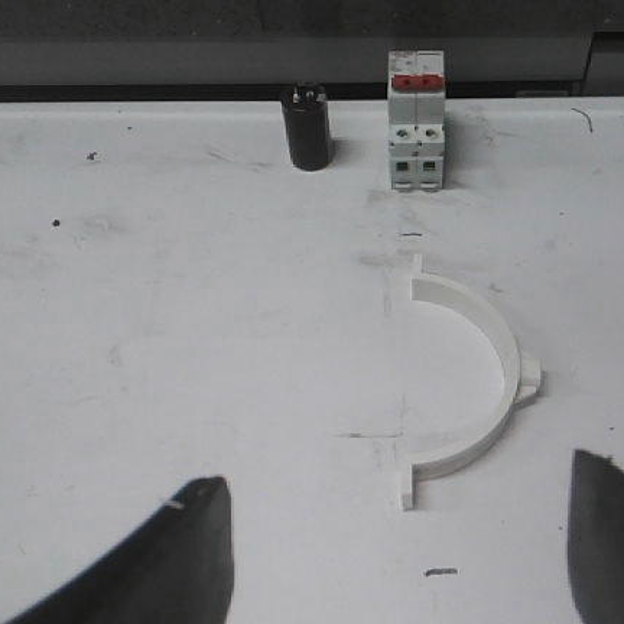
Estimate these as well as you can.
**Question:** A speaker who always confuses left and right asks for 'the right one' of the dark cylinder at pixel (304, 101) and the white breaker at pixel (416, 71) in this picture. Which do they actually want, the dark cylinder at pixel (304, 101) or the white breaker?
**Answer:** the dark cylinder

**Question:** If the image were rotated 180 degrees in its own plane, which side of the white breaker would the dark cylinder at pixel (304, 101) be on, right or left?
**Answer:** right

